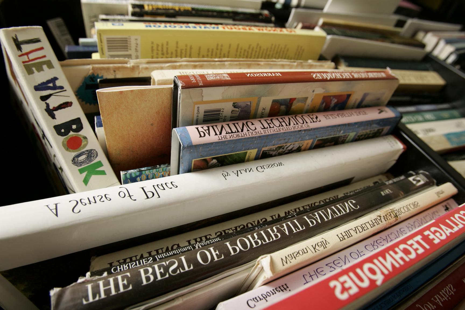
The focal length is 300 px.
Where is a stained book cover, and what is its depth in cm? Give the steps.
Pixel: (273, 136)
Edges: (171, 155), (400, 117)
Size in pixels = √((400 - 171)² + (155 - 117)²) = 232 px
True size ≈ 24.5 cm
Depth = focal length × true size / size in pixels = 300 × 24.5 / 232 = 31.7 cm
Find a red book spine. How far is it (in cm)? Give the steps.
Pixel: (277, 78)
Edges: (175, 78), (394, 76)
Size in pixels = √((394 - 175)² + (78 - 76)²) = 219 px
True size ≈ 22.6 cm
Depth = focal length × true size / size in pixels = 300 × 22.6 / 219 = 31.0 cm
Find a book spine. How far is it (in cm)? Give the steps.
Pixel: (221, 236)
Edges: (90, 273), (383, 182)
Size in pixels = √((383 - 90)² + (273 - 182)²) = 307 px
True size ≈ 28.5 cm
Depth = focal length × true size / size in pixels = 300 × 28.5 / 307 = 27.9 cm
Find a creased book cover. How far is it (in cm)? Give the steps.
Pixel: (206, 40)
Edges: (98, 38), (323, 42)
Size in pixels = √((323 - 98)² + (42 - 38)²) = 225 px
True size ≈ 28.9 cm
Depth = focal length × true size / size in pixels = 300 × 28.9 / 225 = 38.5 cm
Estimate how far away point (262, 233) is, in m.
0.276
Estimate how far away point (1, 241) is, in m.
0.224
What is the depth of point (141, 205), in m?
0.265
